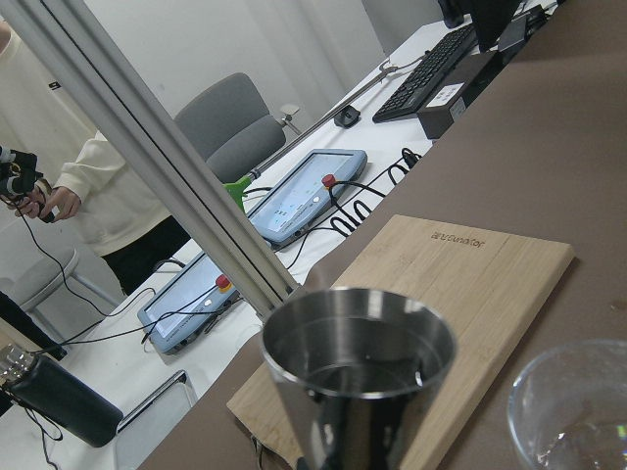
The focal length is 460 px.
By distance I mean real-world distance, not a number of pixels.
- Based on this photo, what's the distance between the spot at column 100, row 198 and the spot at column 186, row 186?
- 0.92 m
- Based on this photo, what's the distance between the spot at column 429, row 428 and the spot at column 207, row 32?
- 2.51 m
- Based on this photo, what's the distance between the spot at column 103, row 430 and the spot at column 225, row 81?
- 1.76 m
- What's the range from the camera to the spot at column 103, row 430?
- 0.77 m
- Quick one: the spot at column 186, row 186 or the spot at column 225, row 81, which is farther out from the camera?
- the spot at column 225, row 81
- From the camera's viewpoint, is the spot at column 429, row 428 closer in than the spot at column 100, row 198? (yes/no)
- yes
